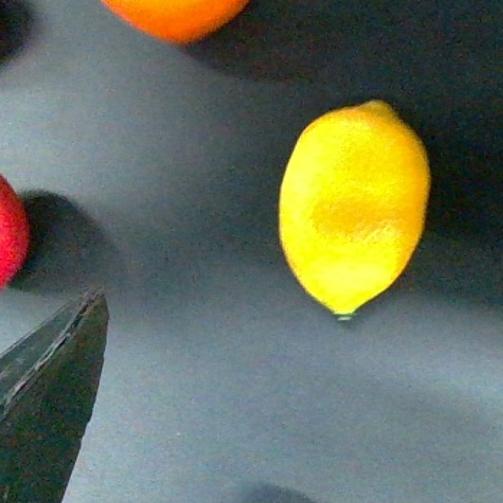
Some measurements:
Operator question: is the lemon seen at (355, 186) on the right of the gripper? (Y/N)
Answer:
Y
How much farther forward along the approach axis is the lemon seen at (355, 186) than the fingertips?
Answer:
0.126 metres
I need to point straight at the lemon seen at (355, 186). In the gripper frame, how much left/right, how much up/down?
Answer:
right by 0.018 metres, then down by 0.049 metres
